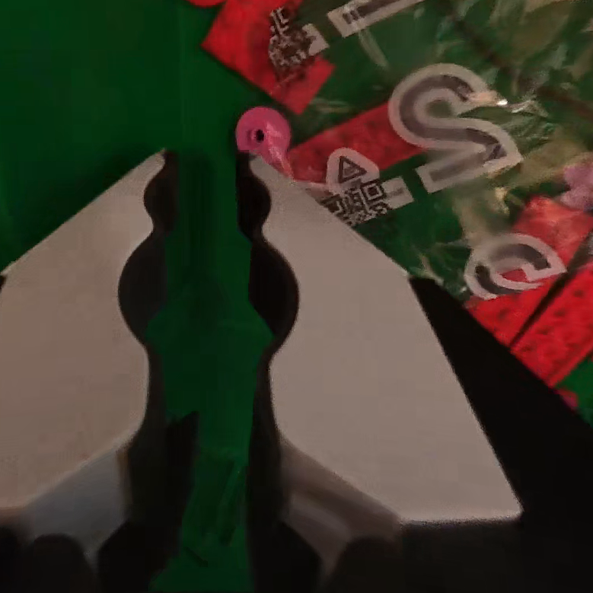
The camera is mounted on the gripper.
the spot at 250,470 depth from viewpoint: 19.1 centimeters.
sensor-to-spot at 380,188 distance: 16.7 centimeters.
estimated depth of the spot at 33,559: 5.9 centimeters.
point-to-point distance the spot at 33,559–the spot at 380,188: 13.0 centimeters.
